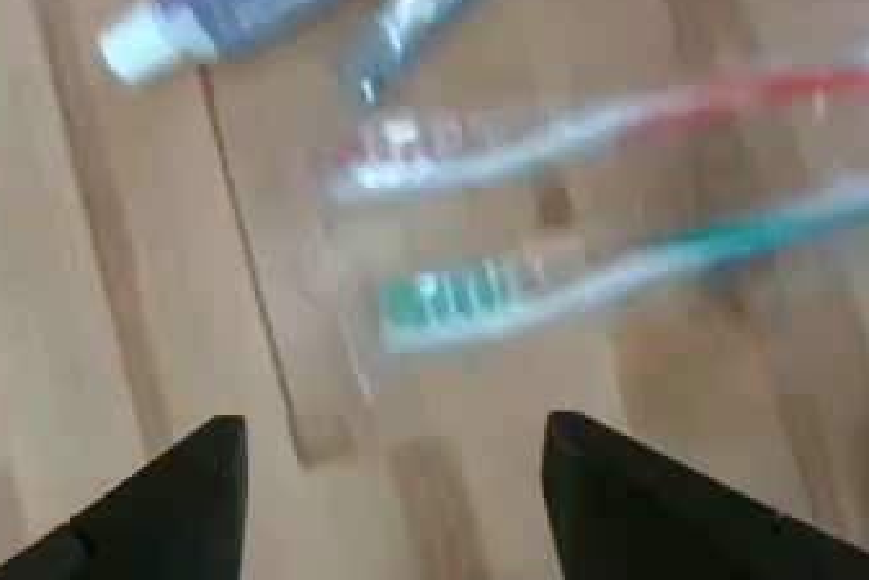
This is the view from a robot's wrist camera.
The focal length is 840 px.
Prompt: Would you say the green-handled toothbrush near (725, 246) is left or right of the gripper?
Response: Right.

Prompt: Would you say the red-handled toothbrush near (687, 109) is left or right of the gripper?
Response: Right.

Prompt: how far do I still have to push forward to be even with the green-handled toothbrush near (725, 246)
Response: 0.100 m.

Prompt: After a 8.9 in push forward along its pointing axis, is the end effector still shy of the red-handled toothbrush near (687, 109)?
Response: No.

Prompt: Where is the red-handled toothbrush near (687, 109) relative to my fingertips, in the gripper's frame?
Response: 0.076 m right, 0.032 m up, 0.115 m forward.

